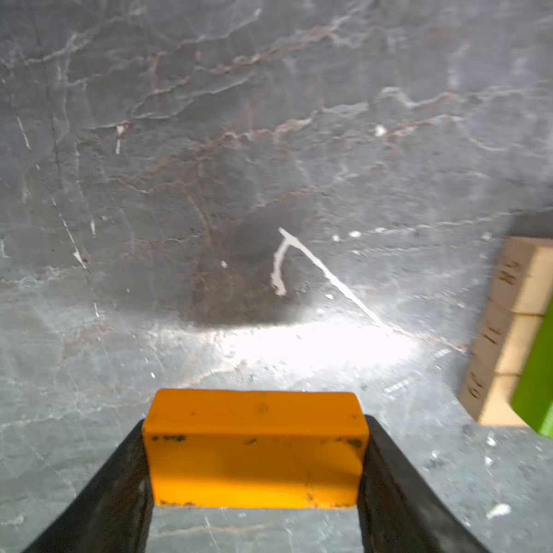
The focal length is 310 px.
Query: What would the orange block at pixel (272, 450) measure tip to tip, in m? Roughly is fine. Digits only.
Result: 0.06
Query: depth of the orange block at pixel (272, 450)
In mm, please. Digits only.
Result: 80
